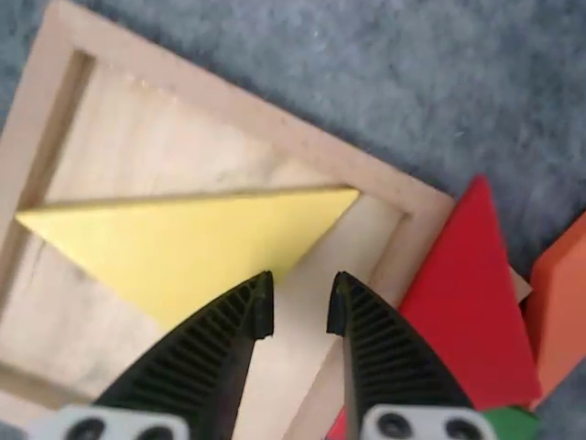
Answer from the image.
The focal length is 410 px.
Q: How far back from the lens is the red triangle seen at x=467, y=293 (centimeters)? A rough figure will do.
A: About 12 cm.
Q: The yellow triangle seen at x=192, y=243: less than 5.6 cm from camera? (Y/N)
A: N.
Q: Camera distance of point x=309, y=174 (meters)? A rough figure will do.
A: About 0.12 m.
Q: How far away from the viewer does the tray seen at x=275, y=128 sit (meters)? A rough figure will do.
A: About 0.12 m.
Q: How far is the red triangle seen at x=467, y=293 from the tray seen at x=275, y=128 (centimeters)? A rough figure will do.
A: About 7 cm.
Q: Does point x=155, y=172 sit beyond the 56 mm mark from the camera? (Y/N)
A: Y.
